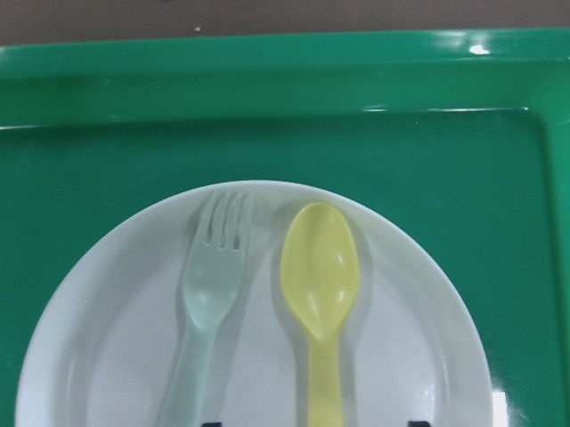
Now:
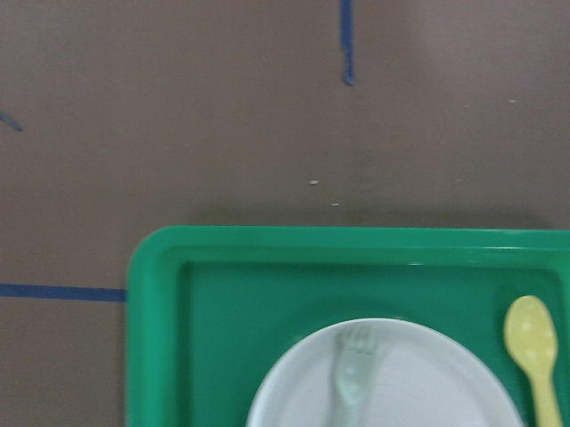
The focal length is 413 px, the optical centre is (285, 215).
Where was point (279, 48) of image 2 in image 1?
out of view
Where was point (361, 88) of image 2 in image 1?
out of view
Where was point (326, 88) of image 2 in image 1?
out of view
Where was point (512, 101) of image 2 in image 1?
out of view
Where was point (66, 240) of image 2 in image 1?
out of view
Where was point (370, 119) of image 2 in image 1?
out of view
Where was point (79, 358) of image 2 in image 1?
out of view
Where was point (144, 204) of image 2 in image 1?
out of view
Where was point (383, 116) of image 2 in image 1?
out of view
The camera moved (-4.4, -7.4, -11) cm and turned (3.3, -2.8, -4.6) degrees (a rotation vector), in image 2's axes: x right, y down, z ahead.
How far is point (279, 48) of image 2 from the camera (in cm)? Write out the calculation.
In image 1: out of view, so can't triangulate
Depth by eye ≈ 32.9 cm
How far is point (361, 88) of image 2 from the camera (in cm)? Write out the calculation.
In image 1: out of view, so can't triangulate
Depth by eye ≈ 32.4 cm
